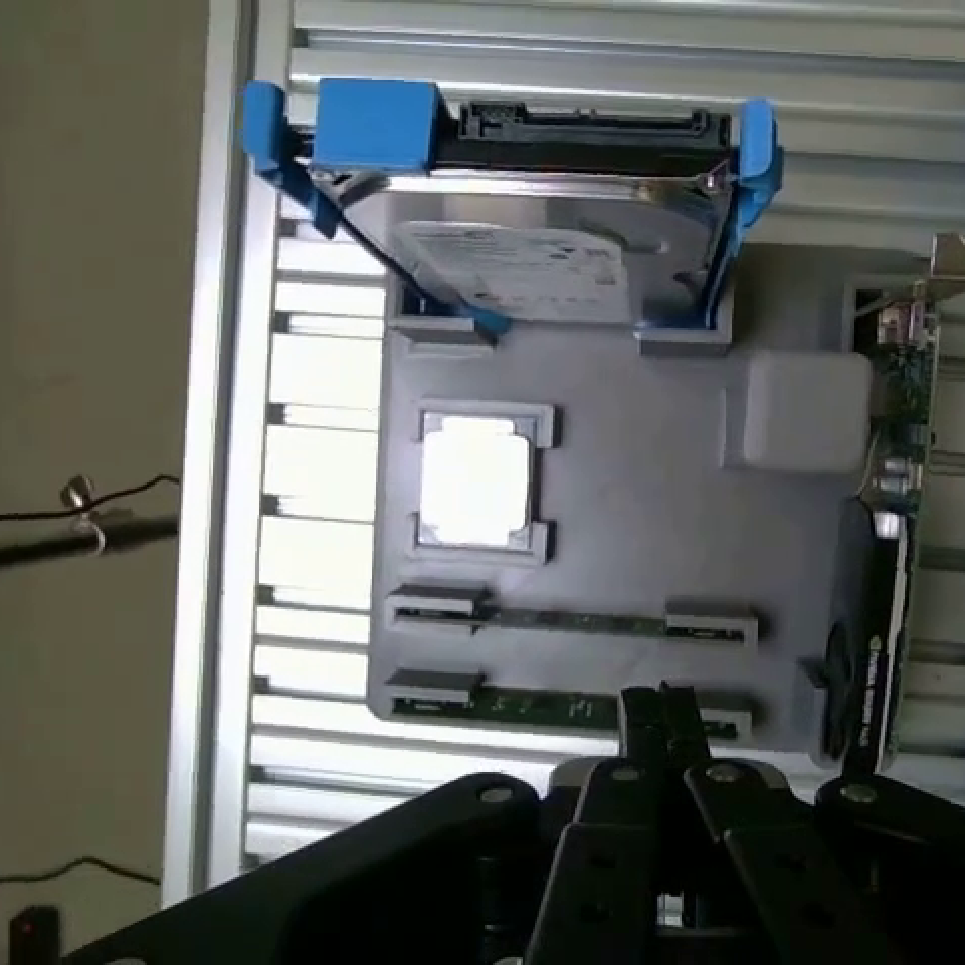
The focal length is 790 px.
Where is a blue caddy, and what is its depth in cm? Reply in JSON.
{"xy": [364, 123], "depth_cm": 17.1}
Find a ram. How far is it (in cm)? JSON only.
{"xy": [557, 706], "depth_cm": 31.8}
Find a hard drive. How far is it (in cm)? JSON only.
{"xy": [525, 262], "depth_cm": 23.3}
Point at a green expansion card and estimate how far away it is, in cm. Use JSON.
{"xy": [889, 503], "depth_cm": 25.4}
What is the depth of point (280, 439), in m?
0.340
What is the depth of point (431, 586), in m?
0.328
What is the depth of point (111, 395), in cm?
122.3
